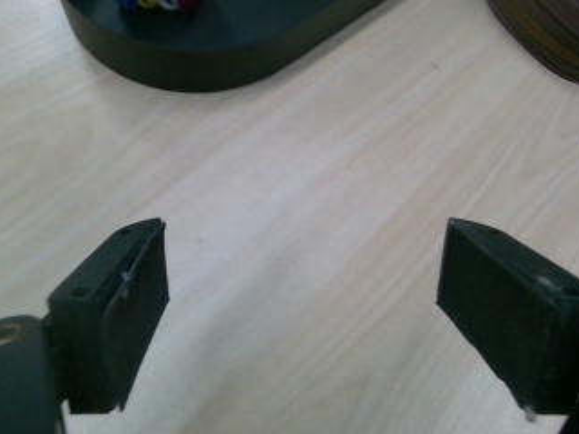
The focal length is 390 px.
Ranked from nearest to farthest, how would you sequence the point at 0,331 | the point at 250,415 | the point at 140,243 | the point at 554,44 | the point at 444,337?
the point at 0,331 < the point at 140,243 < the point at 250,415 < the point at 444,337 < the point at 554,44

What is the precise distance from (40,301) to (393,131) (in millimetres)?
187

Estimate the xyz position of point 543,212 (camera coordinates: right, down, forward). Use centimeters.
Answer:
(13.0, -0.2, 20.8)

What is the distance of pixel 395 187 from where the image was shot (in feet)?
0.659

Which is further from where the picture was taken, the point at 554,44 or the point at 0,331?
the point at 554,44

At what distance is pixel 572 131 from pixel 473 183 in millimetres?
78

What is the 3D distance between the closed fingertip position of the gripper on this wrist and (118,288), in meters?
0.055

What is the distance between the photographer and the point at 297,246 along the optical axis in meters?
0.181

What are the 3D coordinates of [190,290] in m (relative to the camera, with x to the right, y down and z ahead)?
(-0.042, 0.031, 0.165)

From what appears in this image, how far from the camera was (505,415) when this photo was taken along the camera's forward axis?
165 millimetres

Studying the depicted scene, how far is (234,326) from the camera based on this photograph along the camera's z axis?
6.40 inches

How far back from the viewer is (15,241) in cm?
16.1

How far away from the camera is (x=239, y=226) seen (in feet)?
0.591

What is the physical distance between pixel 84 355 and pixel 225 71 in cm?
16.1

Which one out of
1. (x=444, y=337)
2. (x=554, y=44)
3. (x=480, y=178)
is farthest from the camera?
(x=554, y=44)

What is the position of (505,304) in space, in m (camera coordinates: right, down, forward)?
(0.042, 0.017, 0.078)

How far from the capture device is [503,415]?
0.165 meters

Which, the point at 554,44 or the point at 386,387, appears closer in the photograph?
the point at 386,387

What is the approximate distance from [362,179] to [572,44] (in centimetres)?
15.1

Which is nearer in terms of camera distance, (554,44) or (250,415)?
(250,415)

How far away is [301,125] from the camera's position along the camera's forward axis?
0.207m

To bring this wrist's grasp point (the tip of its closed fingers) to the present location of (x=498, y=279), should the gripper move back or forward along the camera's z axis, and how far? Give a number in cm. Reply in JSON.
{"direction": "back", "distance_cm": 3.4}

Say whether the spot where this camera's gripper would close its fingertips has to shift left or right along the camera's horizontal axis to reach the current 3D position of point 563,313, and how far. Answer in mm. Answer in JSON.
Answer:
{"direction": "right", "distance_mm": 43}

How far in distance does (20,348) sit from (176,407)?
0.104 meters

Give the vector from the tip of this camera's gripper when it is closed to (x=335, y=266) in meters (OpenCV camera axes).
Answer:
(0.018, 0.015, 0.066)

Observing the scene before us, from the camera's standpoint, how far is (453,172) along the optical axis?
0.689ft

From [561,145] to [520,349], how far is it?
199 mm
